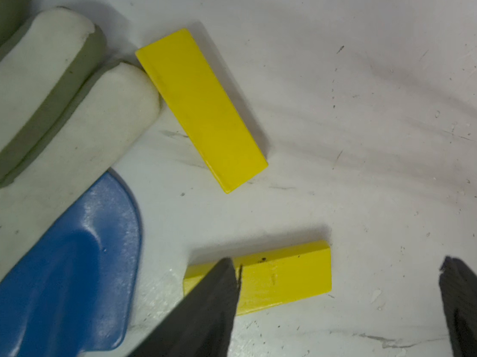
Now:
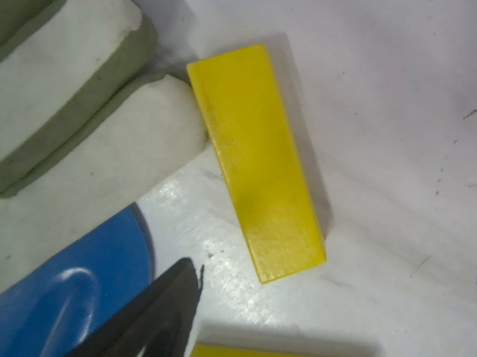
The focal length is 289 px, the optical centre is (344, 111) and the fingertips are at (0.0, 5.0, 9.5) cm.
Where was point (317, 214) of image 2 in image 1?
[257, 142]
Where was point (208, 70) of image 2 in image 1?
[151, 51]
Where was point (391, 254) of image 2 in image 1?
[315, 156]
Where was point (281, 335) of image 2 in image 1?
[252, 239]
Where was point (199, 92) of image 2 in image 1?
[148, 68]
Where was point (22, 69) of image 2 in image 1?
[4, 81]
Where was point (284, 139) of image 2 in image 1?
[218, 89]
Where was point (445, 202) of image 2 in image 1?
[340, 111]
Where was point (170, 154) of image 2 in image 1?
[135, 118]
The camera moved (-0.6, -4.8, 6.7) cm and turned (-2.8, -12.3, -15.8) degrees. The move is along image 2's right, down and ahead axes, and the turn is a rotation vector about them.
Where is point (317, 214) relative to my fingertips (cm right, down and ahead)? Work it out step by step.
Match in image 1: (257, 142)
Lens distortion: small
Without the rotation = (257, 142) rotated by (2.8, 12.3, 15.8) degrees = (318, 111)
Shift in y = 111 - 214 = -103 px
Pixels from centre = 111 - 111 = 0 px
Depth = (focal length * move down - pixels from centre * move ahead) / shift = (289 * (-4.8) - 0 * 6.7) / (-103) = (-1387.2 - 0) / (-103) = -1387.2 / (-103) = 13.5 cm
Right of the camera ~ -1.2 cm
Down from the camera ~ 4.5 cm
Offset = (right, down, depth) - fingertips = (-1.2, 4.5, 13.5) - (0.0, 5.0, 9.5) = (-1.2, -0.5, 4.0) cm
If I closed now, would that point be between the fingertips? no
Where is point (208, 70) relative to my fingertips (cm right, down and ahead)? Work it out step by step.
Match in image 1: (151, 51)
Lens distortion: small
Without the rotation = (151, 51) rotated by (2.8, 12.3, 15.8) degrees = (250, 5)
Shift in y = 5 - 70 = -65 px
Pixels from centre = 5 - 111 = -106 px
Depth = (focal length * move down - pixels from centre * move ahead) / shift = (289 * (-4.8) - (-106) * 6.7) / (-65) = (-1387.2 - (-710.2)) / (-65) = -677 / (-65) = 10.4 cm
Right of the camera = (x - centre x) * depth / focal length = (208 - 344) * 10.4 / 289 = -4.9 cm
Down from the camera = (y - centre y) * depth / focal length = (70 - 111) * 10.4 / 289 = -1.5 cm
Offset = (right, down, depth) - fingertips = (-4.9, -1.5, 10.4) - (0.0, 5.0, 9.5) = (-4.9, -6.5, 0.9) cm
If I closed now, would that point be between the fingertips? no
